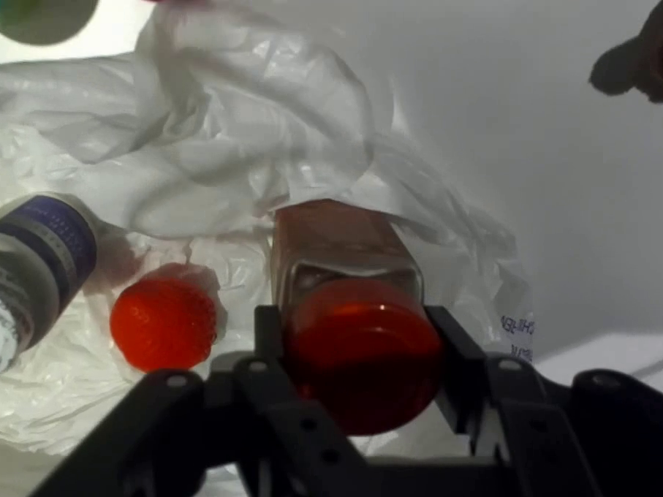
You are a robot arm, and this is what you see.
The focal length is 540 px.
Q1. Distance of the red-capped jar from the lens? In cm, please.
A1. 14.0 cm

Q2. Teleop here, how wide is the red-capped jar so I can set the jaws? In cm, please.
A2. 3.9 cm

